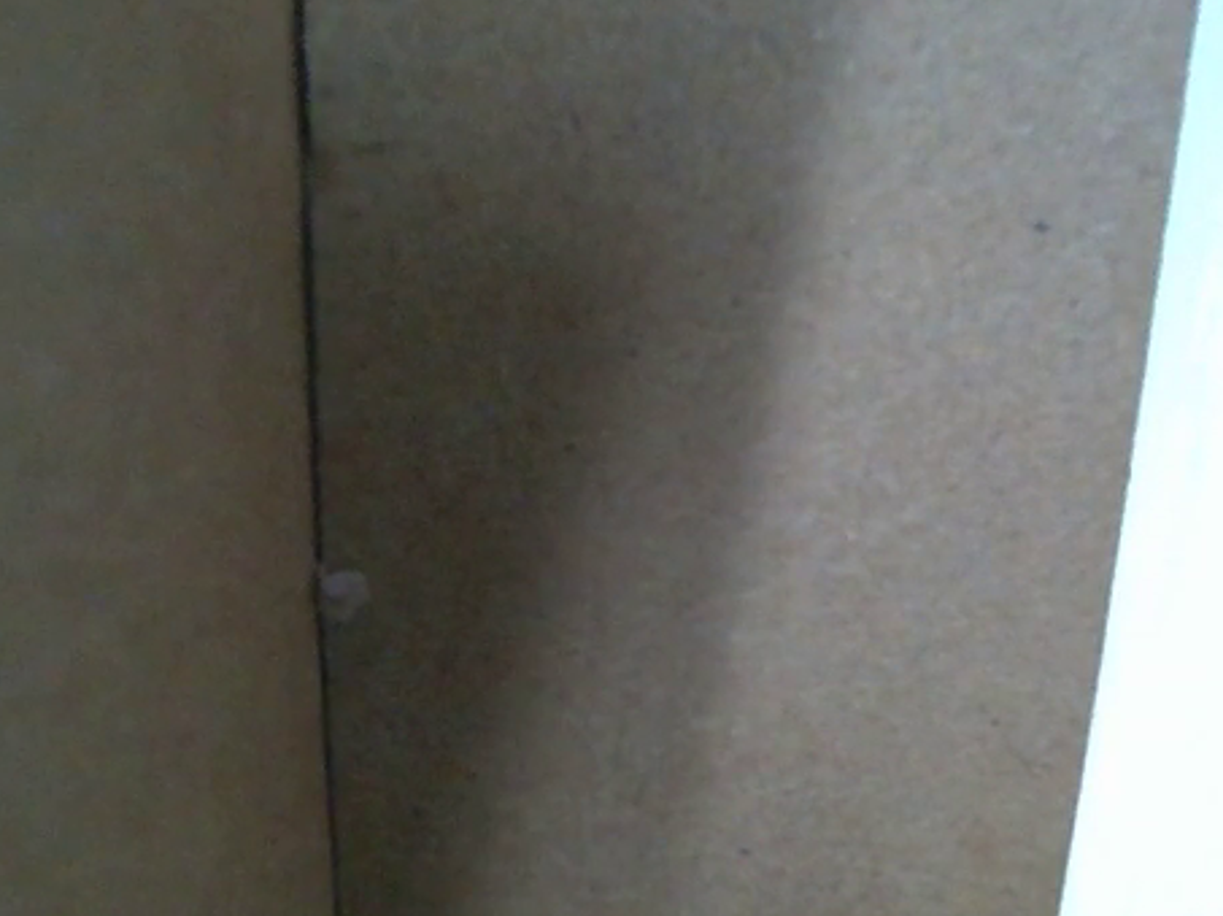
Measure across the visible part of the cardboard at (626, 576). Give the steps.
True size ≈ 3.9 cm
Opposite edges: (365, 576), (1108, 576)
Apparent size = 1108 − 365 = 743 px
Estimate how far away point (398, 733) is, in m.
0.053
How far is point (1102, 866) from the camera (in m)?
0.170
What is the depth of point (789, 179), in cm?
4.9
